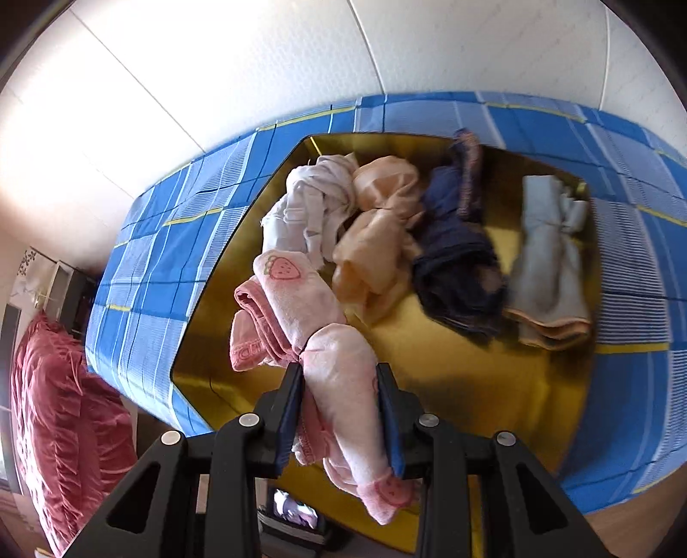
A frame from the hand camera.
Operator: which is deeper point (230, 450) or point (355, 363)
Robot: Point (355, 363)
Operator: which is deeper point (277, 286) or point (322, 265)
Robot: Point (322, 265)
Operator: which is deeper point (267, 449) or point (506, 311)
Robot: Point (506, 311)
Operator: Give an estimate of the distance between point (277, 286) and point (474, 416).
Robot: 15.5 cm
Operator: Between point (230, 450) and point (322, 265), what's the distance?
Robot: 16.5 cm
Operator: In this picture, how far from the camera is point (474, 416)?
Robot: 15.4 cm
